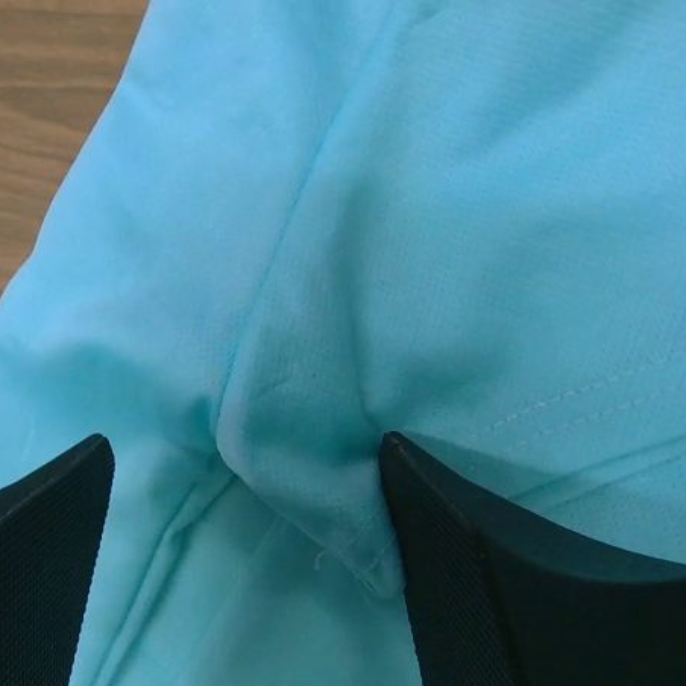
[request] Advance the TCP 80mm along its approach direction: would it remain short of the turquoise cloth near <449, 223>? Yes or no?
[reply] No
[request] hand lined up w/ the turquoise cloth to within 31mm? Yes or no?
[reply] No
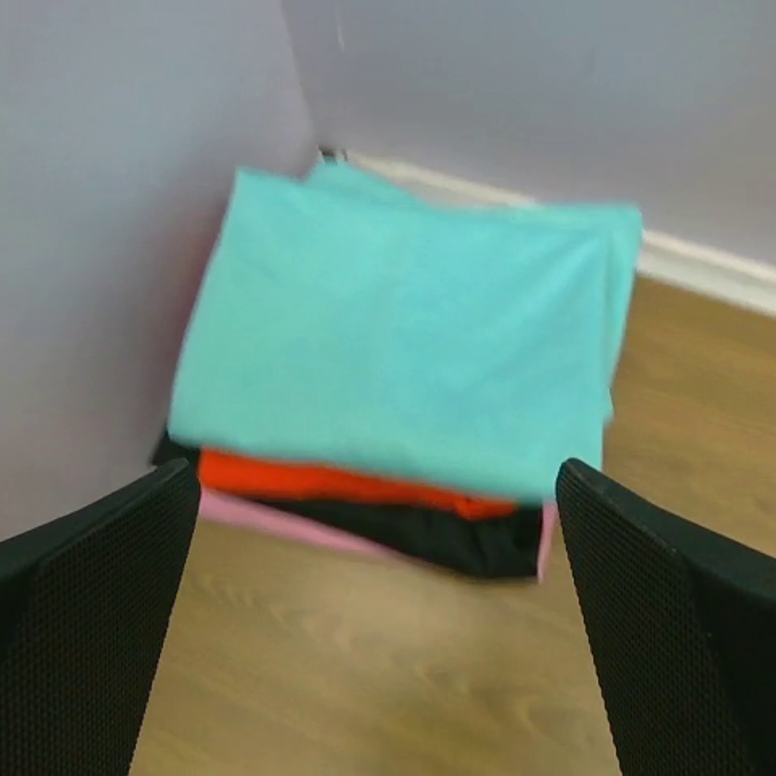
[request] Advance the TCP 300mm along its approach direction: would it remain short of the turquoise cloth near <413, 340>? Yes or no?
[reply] No
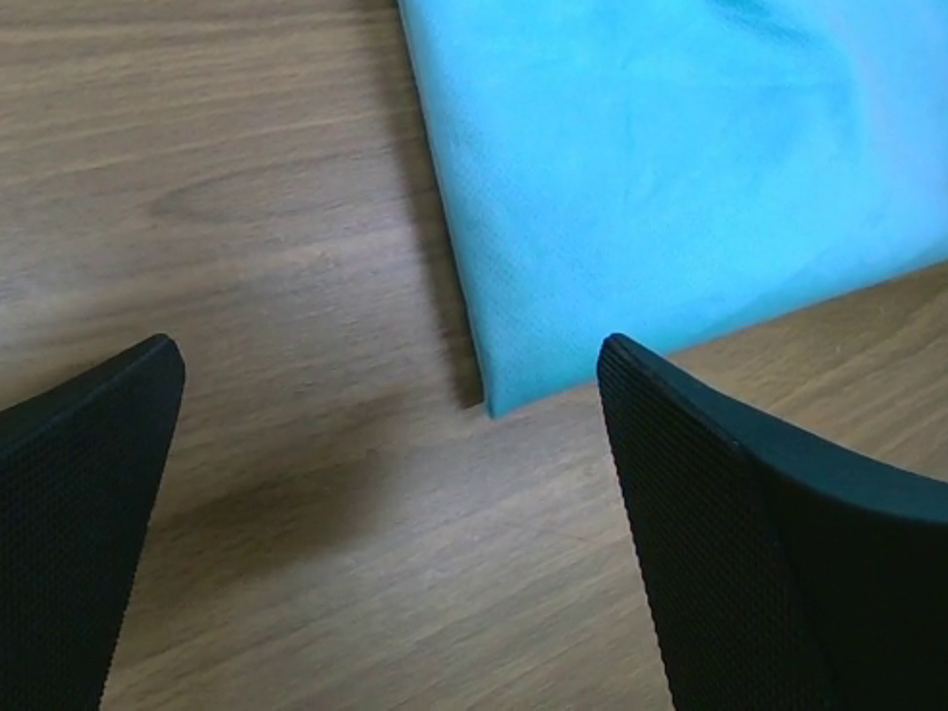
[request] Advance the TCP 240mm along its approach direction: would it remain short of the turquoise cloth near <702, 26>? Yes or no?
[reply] No
